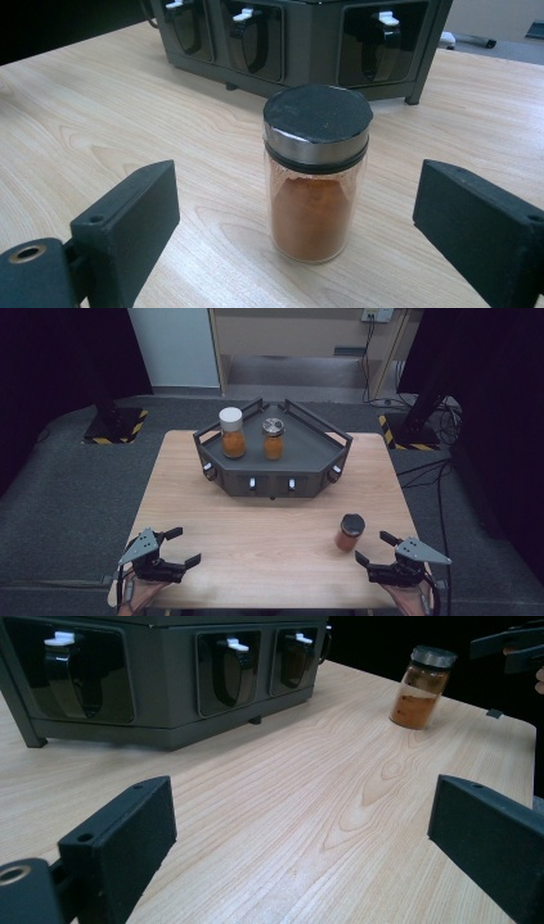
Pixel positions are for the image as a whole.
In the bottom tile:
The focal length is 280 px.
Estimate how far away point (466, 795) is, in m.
0.083
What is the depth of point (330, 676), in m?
0.700
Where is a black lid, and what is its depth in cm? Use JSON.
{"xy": [434, 657], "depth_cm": 40.1}
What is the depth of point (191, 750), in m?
0.338
